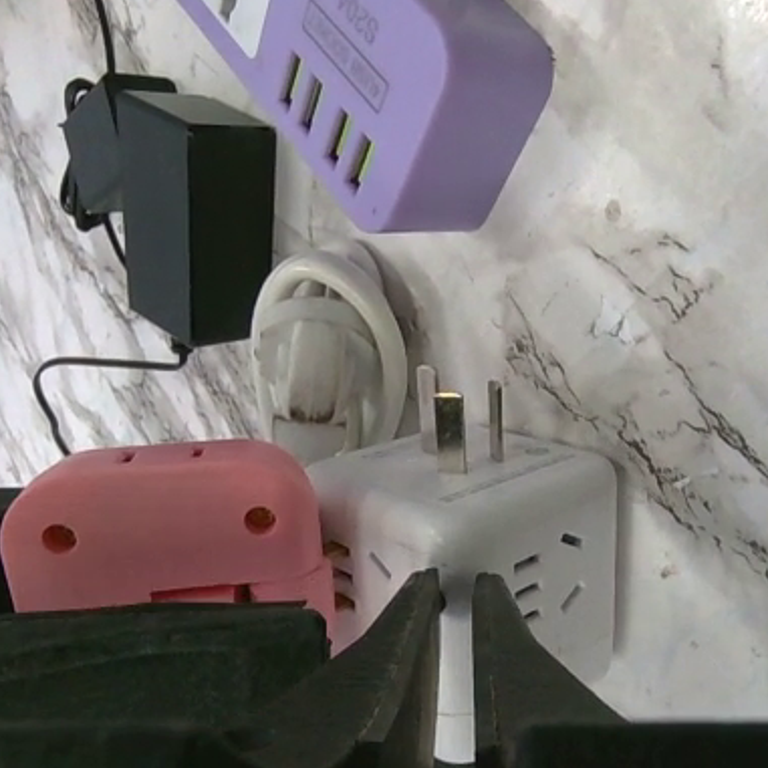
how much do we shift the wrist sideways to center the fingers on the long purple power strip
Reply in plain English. The arm's lateral step to align the jaws with the long purple power strip is 10 millimeters to the left.
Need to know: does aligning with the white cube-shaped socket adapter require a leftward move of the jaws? No.
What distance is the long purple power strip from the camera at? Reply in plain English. The depth of the long purple power strip is 160 millimeters.
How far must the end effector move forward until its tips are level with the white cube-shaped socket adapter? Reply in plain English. The approach-axis offset between the TCP and the white cube-shaped socket adapter is 19 millimeters.
